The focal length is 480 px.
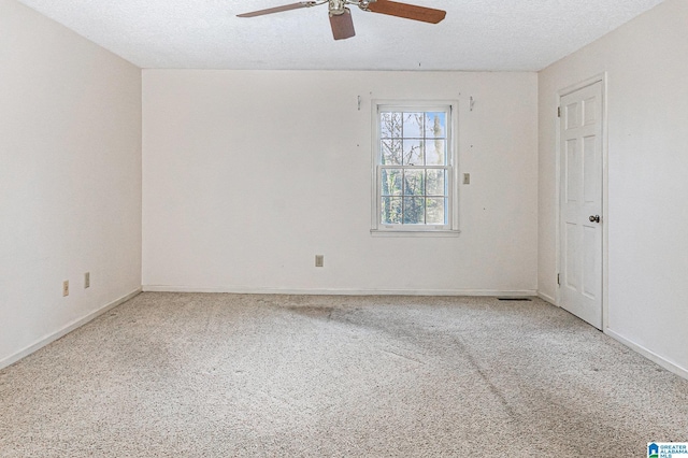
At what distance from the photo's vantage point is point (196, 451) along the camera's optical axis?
202cm

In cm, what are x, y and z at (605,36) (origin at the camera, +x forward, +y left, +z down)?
(378, -205, -151)

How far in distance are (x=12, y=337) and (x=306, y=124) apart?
10.6ft

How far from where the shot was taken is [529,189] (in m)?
5.15

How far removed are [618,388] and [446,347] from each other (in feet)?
3.59

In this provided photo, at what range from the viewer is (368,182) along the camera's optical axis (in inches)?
203

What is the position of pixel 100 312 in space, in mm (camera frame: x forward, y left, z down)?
(4277, 2155, 737)

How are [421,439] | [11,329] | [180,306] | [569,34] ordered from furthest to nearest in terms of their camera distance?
[180,306]
[569,34]
[11,329]
[421,439]

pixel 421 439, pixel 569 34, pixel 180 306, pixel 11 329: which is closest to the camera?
pixel 421 439

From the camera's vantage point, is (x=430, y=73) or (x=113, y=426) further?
(x=430, y=73)

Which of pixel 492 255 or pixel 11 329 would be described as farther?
pixel 492 255

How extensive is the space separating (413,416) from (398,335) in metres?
1.38

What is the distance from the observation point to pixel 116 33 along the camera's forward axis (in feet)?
12.8

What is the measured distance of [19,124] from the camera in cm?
317

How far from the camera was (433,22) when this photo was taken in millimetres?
2830

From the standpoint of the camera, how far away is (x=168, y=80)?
513 cm

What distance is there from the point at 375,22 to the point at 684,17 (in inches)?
77.2

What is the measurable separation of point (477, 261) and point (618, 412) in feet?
9.31

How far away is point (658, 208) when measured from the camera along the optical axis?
3168 mm

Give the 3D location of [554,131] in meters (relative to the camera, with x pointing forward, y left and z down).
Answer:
(4.73, -2.06, -0.95)

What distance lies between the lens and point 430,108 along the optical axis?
17.1 ft

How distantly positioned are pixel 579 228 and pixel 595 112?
3.27 ft

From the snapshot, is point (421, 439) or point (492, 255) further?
point (492, 255)
